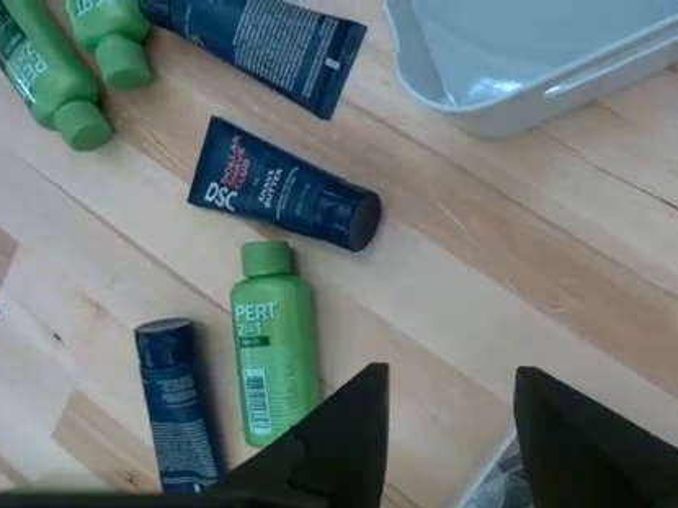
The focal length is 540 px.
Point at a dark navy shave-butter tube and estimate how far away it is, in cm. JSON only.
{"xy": [255, 182], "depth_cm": 25.1}
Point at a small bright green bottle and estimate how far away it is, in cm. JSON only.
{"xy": [105, 26], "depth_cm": 25.8}
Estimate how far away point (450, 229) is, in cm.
24.6
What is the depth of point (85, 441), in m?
0.311
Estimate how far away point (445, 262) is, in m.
0.248
